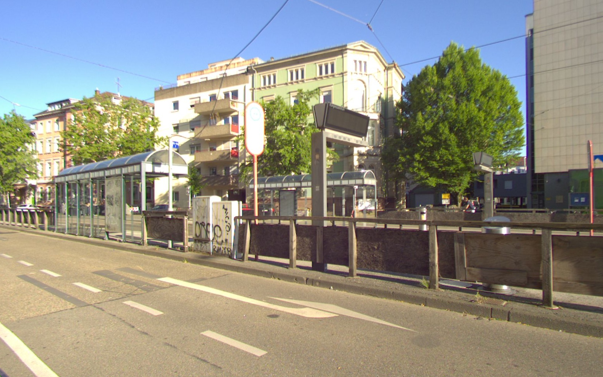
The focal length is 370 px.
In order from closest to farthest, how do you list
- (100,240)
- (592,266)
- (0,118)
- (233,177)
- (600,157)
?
1. (592,266)
2. (100,240)
3. (600,157)
4. (233,177)
5. (0,118)

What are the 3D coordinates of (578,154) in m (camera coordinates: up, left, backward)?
(2.85, -23.79, -32.31)

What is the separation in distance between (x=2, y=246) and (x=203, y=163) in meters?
30.4

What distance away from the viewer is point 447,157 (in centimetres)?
2912

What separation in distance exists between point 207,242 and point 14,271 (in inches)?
166

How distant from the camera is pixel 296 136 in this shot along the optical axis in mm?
30869

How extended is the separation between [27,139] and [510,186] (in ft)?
260

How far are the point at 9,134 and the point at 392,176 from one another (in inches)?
2202

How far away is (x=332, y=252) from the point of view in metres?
6.78

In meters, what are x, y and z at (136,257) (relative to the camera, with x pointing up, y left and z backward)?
(-1.83, 4.52, -10.00)

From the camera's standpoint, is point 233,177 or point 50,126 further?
point 50,126

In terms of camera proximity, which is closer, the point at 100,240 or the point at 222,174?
the point at 100,240

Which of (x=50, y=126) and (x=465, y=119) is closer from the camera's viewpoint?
(x=465, y=119)

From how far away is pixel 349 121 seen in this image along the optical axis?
25.1 ft

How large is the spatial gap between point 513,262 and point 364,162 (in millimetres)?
30151

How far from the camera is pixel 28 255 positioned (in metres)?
10.6

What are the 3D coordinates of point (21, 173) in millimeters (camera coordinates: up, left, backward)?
(2211, 41498, -53897)

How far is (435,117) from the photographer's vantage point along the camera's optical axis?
119ft

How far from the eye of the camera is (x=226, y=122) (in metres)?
43.6

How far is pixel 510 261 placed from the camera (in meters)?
4.94

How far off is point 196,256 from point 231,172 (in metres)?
33.5

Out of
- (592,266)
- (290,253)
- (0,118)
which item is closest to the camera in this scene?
(592,266)

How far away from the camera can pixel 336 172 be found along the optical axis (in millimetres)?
36147
